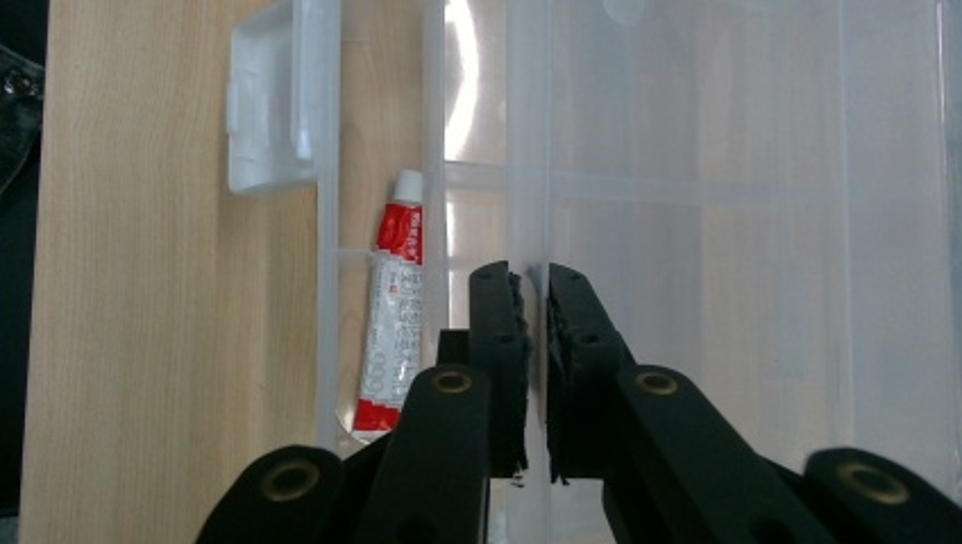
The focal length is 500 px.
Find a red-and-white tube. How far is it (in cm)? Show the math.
Location: (391, 354)
Edge pixels: (371, 302), (421, 309)
Size in the image = √((421 - 371)² + (309 - 302)²) = 50 px
Physical size ≈ 2.4 cm
Depth = focal length · physical size / size in the image = 500 · 2.4 / 50 = 24.0 cm
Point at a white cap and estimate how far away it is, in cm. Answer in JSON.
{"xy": [409, 187], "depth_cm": 24.8}
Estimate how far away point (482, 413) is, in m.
0.07
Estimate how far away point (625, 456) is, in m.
0.07
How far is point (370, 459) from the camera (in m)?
0.07
